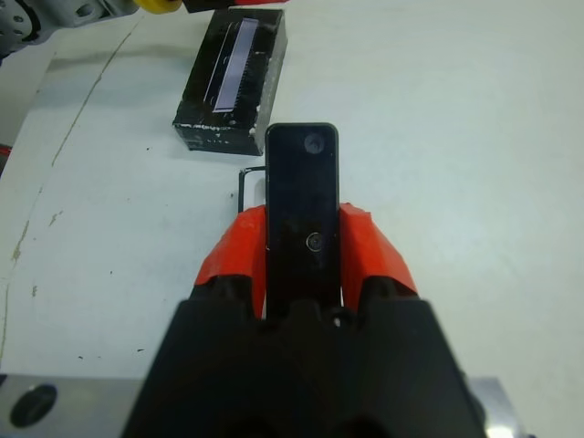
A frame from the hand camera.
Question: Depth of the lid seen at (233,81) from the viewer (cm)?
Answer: Roughly 17.9 cm.

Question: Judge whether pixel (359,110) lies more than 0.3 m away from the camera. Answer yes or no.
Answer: No

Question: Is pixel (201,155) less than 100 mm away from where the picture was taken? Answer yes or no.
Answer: No

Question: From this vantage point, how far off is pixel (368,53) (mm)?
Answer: Looks like 211 mm.

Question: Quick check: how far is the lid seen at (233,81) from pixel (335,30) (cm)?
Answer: They're about 10.8 cm apart.

